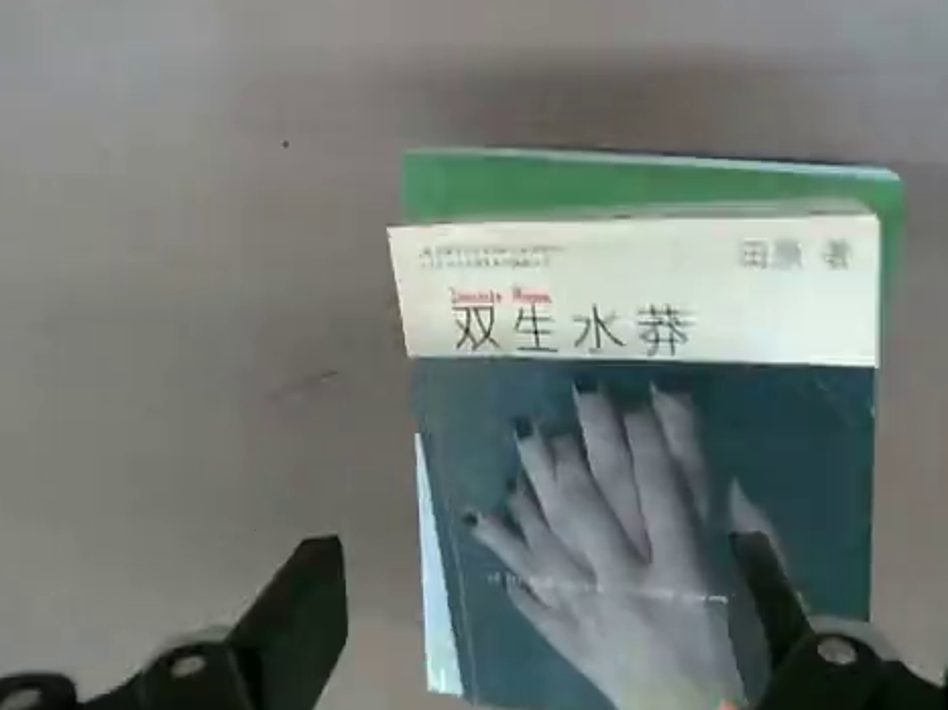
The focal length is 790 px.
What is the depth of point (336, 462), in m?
0.376
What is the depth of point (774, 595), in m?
0.118
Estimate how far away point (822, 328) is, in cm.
25.3
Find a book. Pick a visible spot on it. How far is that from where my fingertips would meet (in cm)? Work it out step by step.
Where the fingertips would meet: at (541, 550), depth: about 15.6 cm
Book: at (696, 291), depth: about 25.9 cm
Forward = object depth - fingertip depth = 25.9 - 15.6 = 10.3 cm
Right of the fingertips: about 4.5 cm
Down from the fingertips: about -4.9 cm
Straight-line distance = sqrt(forward^2 + right^2 + down^2) = sqrt(10.3^2 + 4.5^2 + (-4.9)^2) = 12.3 cm
